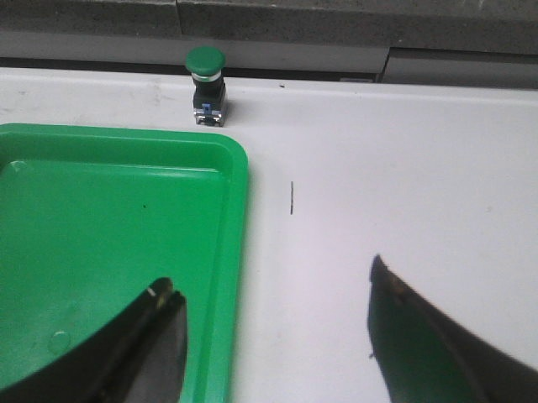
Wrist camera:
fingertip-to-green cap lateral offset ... 0.062 metres to the left
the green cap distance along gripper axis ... 0.309 metres
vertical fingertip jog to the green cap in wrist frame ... 0.049 metres up
